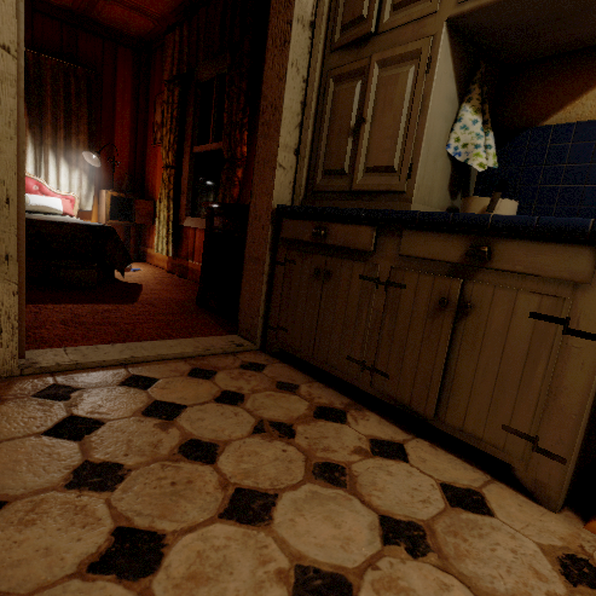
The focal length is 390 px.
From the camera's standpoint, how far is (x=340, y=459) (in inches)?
47.6

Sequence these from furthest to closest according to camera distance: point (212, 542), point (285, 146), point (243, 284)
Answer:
point (243, 284)
point (285, 146)
point (212, 542)

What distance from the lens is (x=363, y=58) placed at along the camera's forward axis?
5.96ft

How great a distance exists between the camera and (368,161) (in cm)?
177

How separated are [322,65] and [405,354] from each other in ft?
5.12

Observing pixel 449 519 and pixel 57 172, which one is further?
pixel 57 172

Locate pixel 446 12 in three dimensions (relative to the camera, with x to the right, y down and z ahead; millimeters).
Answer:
(565, -1083, 1502)

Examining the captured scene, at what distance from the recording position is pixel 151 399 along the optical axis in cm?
144

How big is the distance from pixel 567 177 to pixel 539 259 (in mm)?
748

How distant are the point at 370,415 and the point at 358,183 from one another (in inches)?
40.9

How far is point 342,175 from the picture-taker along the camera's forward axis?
192 cm

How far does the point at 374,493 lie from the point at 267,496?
0.98 ft

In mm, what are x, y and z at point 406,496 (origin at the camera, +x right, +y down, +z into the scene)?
(305, 557, 1074)

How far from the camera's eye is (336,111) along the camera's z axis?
1.93 m

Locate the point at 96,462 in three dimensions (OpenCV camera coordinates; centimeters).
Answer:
(-55, 45, 104)

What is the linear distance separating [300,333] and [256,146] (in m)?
1.07

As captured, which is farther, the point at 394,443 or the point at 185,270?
the point at 185,270

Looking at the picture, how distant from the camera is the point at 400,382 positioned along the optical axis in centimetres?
146

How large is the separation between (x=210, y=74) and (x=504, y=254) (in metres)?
3.87

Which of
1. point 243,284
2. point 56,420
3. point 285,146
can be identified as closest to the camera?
point 56,420

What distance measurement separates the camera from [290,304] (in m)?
1.98

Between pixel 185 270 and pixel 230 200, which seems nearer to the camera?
pixel 230 200

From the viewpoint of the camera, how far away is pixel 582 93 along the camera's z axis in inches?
62.7
